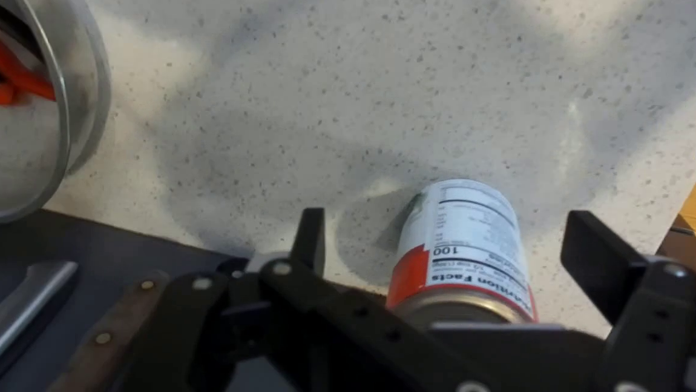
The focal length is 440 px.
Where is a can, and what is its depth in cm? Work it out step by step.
Pixel: (464, 246)
Edge pixels: (396, 254), (523, 249)
Size in the image = √((523 − 396)² + (254 − 249)²) = 127 px
Real size ≈ 6.6 cm
Depth = focal length × real size ÷ size in the image = 440 × 6.6 ÷ 127 = 22.9 cm
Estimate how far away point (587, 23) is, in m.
0.231
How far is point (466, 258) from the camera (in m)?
0.206
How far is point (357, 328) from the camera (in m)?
0.086
